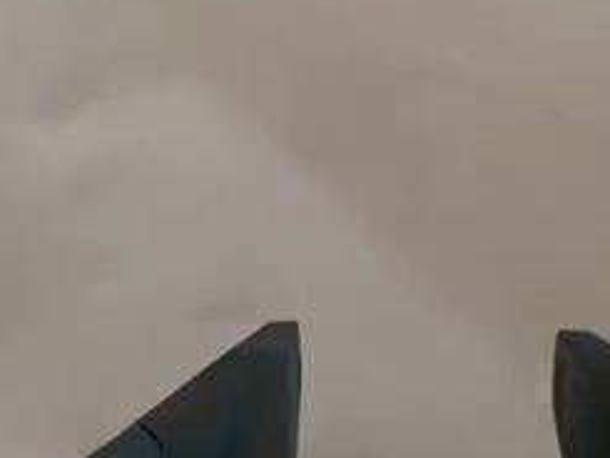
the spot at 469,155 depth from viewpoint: 22 centimetres
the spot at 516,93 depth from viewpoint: 23 centimetres
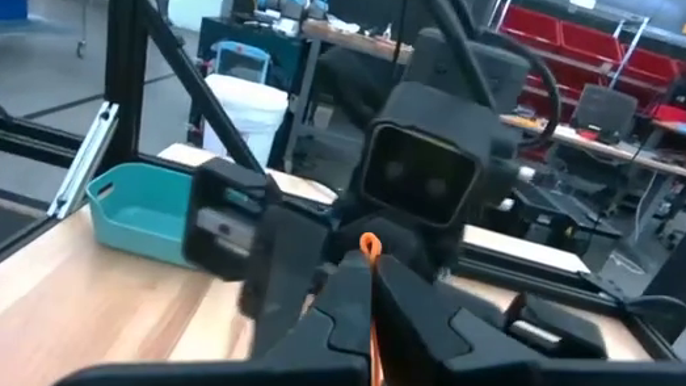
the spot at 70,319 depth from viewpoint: 34 centimetres
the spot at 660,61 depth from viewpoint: 378 centimetres
